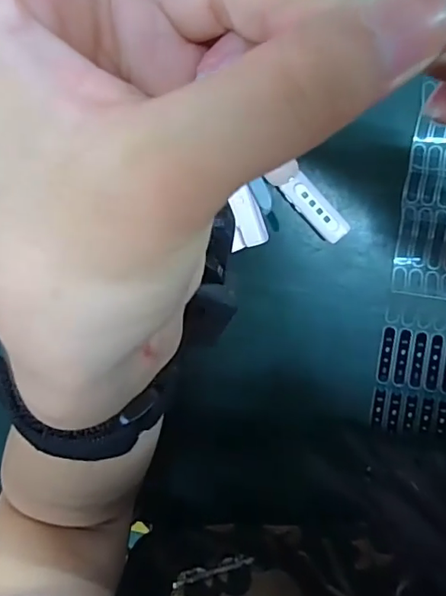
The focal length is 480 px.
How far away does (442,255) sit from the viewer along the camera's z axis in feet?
0.97

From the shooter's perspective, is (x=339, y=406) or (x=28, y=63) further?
(x=339, y=406)

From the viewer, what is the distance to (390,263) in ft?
0.98

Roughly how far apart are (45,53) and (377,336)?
0.27 m

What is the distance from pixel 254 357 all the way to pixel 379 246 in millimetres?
101

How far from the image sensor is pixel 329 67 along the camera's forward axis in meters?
0.06

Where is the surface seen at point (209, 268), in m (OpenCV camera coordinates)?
(-0.005, -0.012, 0.165)

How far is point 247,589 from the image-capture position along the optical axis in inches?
8.70

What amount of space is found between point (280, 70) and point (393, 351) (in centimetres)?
27.1

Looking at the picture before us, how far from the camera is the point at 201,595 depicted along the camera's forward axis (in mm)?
220

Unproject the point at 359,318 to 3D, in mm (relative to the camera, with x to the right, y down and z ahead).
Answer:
(80, 7, 307)

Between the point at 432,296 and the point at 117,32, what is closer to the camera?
the point at 117,32

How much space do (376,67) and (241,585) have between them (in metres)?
0.21

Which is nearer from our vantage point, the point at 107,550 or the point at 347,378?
the point at 107,550

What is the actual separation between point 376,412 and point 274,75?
0.28m

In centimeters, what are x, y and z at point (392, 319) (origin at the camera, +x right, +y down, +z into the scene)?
(9.8, 0.8, 30.5)

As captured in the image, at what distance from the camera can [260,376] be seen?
12.41 inches

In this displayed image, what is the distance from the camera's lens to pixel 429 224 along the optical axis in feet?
0.95

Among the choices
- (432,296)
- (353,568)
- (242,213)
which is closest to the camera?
(353,568)

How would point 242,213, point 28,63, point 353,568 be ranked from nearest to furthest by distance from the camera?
point 28,63 < point 353,568 < point 242,213

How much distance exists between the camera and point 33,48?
6.8 cm

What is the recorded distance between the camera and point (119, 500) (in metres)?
0.26

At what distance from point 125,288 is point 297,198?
21.5 cm
